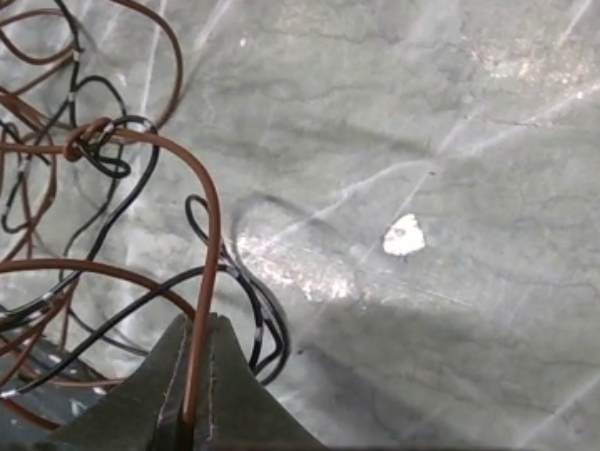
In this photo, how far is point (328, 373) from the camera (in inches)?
6.30

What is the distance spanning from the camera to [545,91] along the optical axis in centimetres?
13.8

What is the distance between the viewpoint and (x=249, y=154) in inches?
6.87

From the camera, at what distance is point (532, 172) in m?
0.14

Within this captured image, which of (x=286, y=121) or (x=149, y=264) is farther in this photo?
(x=149, y=264)

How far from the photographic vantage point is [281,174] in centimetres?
16.9

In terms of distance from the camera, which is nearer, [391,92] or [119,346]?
[391,92]

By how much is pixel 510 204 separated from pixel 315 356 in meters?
0.06

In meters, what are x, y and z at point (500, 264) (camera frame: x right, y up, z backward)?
(0.041, -0.008, -0.141)

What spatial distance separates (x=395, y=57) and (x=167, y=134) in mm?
70

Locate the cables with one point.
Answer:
(89,139)

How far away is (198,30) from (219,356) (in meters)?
0.11

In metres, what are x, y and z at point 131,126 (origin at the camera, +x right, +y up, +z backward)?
(-0.052, 0.030, -0.197)

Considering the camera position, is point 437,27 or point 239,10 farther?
point 239,10

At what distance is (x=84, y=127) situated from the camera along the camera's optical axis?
203 mm

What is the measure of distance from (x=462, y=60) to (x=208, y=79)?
0.07 m

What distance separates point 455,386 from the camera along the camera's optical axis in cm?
14.4

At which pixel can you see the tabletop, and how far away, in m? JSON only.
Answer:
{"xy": [482, 221], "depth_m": 0.143}

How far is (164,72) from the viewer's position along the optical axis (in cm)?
19.1
